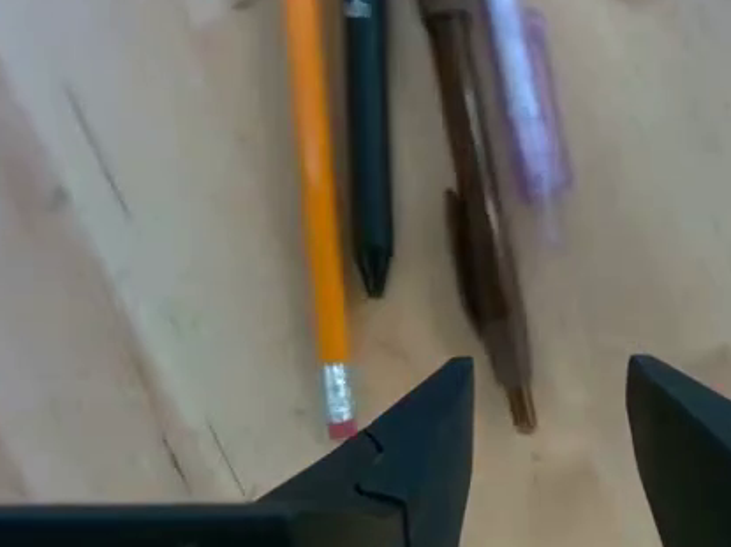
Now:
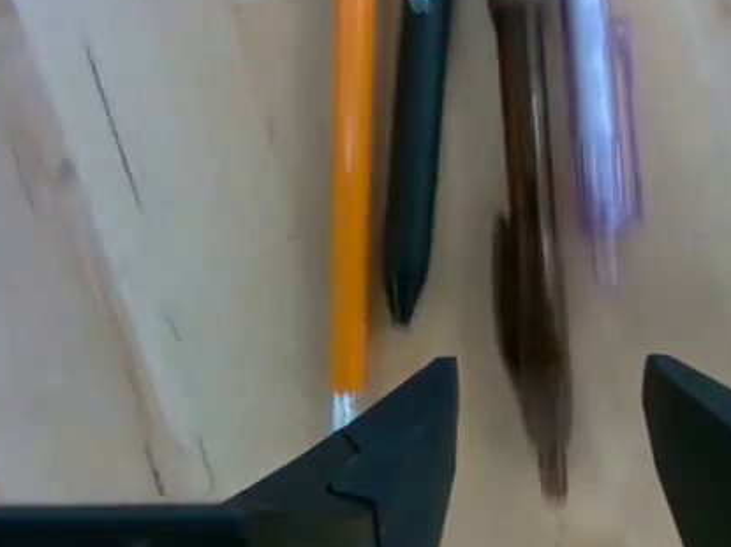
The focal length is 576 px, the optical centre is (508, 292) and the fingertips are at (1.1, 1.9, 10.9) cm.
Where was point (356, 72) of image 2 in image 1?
[310, 81]
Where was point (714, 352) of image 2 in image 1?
[647, 293]
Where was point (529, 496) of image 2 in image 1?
[503, 433]
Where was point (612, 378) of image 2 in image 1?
[563, 322]
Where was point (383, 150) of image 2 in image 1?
[341, 147]
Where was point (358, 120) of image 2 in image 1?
[316, 125]
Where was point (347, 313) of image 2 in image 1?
[327, 294]
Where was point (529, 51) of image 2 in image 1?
[460, 54]
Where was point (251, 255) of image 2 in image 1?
[235, 253]
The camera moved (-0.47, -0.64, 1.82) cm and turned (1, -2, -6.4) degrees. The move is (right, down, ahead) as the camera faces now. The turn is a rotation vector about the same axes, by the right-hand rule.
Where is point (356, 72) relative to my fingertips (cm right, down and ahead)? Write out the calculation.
Match in image 1: (310, 81)
Lens distortion: small
Without the rotation = (310, 81) rotated by (-1, 2, 6.4) degrees = (357, 75)
Shift in y = 75 - 72 = 3 px, too small to triangulate
Estimated depth ≈ 11.1 cm
Right of the camera = (x - centre x) · depth / focal length = (356 - 508) · 11.1 / 576 = -2.9 cm
Down from the camera = (y - centre y) · depth / focal length = (72 - 292) · 11.1 / 576 = -4.2 cm
Offset = (right, down, depth) - fingertips = (-2.9, -4.2, 11.1) - (1.1, 1.9, 10.9) = (-4.0, -6.1, 0.2) cm
Between the fingers? no
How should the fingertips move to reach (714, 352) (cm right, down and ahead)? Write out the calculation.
Match in image 1: (647, 293)
Lens distortion: small
Without the rotation = (647, 293) rotated by (-1, 2, 6.4) degrees = (667, 320)
Shift in x = 667 - 714 = -47 px
Pixels from centre = 667 - 508 = 159 px
Depth = (focal length · move right - pixels from centre · move ahead) / shift = (576 · (-0.47) - 159 · 1.82) / (-47) = (-270.72 - 289.38) / (-47) = -560.1 / (-47) = 11.9 cm
Right of the camera = (x - centre x) · depth / focal length = (714 - 508) · 11.9 / 576 = 4.3 cm
Down from the camera = (y - centre y) · depth / focal length = (352 - 292) · 11.9 / 576 = 1.2 cm
Offset = (right, down, depth) - fingertips = (4.3, 1.2, 11.9) - (1.1, 1.9, 10.9) = (3.2, -0.7, 1.0) cm
Between the fingers? maybe
